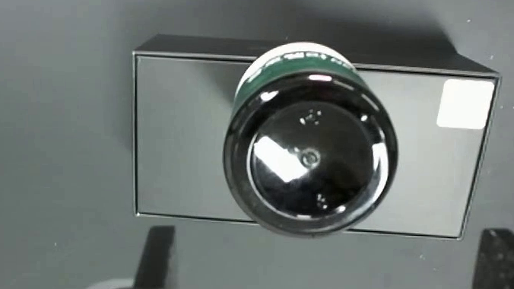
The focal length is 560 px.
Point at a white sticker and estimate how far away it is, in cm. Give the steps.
Pixel: (467, 93)
Endpoints: (440, 99), (489, 107)
Span in pixels = √((489 − 440)² + (107 − 99)²) = 50 px
Real span ≈ 2.7 cm
Depth = focal length × real span / span in pixels = 560 × 2.7 / 50 = 30.2 cm
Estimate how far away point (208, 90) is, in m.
0.308
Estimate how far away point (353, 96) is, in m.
0.187
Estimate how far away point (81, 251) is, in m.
0.444
